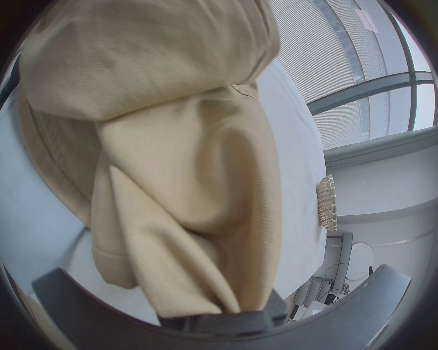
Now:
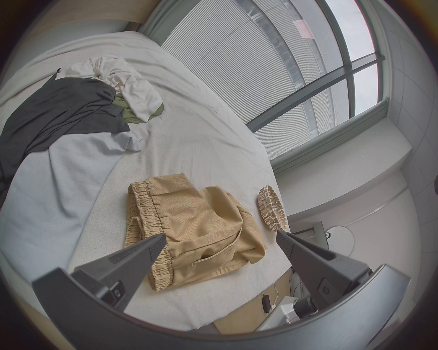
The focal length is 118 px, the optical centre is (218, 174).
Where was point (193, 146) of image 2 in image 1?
[275, 105]
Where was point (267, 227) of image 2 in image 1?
[320, 221]
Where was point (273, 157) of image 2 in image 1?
[326, 149]
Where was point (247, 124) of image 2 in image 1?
[306, 104]
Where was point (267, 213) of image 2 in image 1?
[328, 206]
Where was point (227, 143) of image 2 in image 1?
[299, 117]
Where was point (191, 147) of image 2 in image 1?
[274, 106]
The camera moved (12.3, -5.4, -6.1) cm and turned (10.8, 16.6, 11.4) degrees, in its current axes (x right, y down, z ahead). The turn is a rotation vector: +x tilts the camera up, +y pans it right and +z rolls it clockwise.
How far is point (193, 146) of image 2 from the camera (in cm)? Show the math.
In image 1: (275, 105)
Lens distortion: too large to triangulate
Depth by eye ≈ 41.4 cm
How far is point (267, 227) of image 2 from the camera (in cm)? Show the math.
In image 1: (320, 221)
Lens distortion: too large to triangulate
Depth by eye ≈ 57.2 cm
